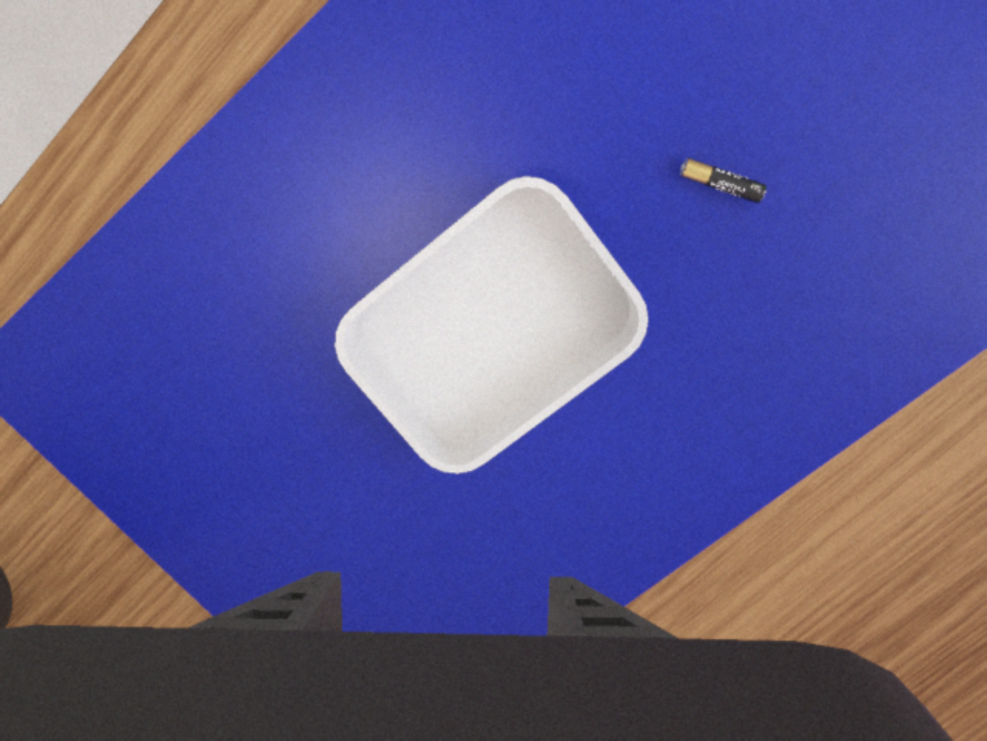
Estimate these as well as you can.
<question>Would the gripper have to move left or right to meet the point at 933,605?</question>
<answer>right</answer>
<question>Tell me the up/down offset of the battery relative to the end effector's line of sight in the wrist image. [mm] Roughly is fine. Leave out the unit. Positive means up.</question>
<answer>+78</answer>
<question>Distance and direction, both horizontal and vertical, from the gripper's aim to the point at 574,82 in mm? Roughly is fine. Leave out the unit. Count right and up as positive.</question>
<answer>+50, +127</answer>
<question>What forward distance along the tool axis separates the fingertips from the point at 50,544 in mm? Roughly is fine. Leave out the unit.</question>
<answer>314</answer>
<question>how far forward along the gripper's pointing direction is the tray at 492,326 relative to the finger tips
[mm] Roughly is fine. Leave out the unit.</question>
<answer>298</answer>
